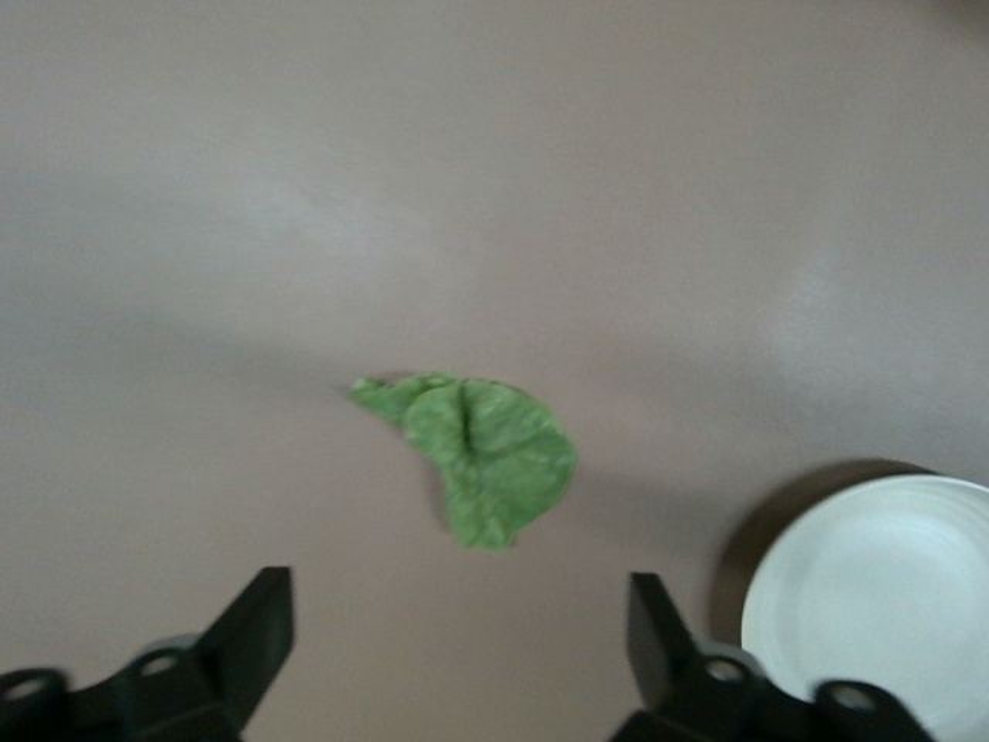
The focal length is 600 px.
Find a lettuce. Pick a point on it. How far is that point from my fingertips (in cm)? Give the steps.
Where the fingertips would meet: at (461, 604), depth ≈ 16.4 cm
Lettuce: at (481, 456), depth ≈ 37.1 cm
Ahead = object depth - fingertip depth = 37.1 - 16.4 = 20.7 cm
Right of the fingertips ≈ -0.1 cm
Down from the fingertips ≈ -1.3 cm
Distance = sqrt(ahead^2 + right^2 + down^2) = sqrt(20.7^2 + (-0.1)^2 + (-1.3)^2) = 20.7 cm
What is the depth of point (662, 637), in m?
0.12
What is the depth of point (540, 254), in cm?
36.6
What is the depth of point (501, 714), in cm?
40.6
